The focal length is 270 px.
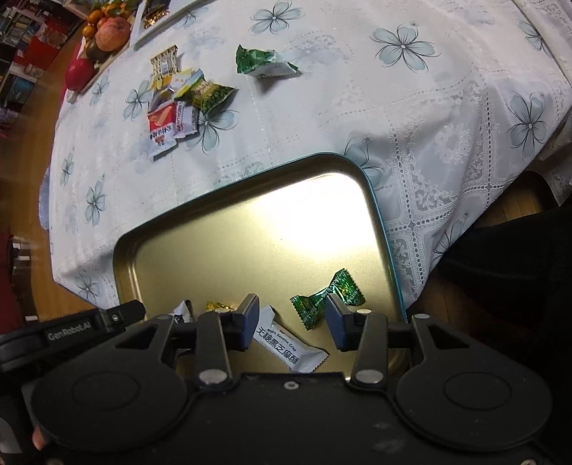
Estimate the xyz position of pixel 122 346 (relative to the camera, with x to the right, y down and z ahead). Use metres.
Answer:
(-0.053, 0.035, 0.066)

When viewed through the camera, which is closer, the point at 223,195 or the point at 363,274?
the point at 363,274

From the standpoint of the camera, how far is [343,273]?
0.224 m

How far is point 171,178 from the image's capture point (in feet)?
0.974

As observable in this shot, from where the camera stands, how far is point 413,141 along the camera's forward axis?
9.04 inches

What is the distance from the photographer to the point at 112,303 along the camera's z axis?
0.380 m

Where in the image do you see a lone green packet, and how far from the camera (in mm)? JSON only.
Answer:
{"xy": [264, 64], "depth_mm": 239}

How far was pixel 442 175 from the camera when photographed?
0.219 meters

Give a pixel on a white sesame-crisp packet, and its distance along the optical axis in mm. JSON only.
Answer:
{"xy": [289, 347], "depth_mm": 219}

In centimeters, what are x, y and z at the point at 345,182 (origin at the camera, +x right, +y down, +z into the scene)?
(4.6, -4.7, 23.2)

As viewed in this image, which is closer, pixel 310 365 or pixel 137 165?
pixel 310 365

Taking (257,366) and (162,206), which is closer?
(257,366)

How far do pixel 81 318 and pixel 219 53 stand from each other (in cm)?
34.6

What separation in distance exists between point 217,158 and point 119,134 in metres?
0.219

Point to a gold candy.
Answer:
(218, 306)

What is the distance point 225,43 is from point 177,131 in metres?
0.147

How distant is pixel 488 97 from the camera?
0.185 meters

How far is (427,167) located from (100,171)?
18.44 inches

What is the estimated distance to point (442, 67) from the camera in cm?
21.2

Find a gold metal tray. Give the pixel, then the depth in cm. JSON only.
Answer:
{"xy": [250, 235], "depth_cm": 25.6}

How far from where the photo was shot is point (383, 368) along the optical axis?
0.193 ft

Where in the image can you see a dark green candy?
[327,297]
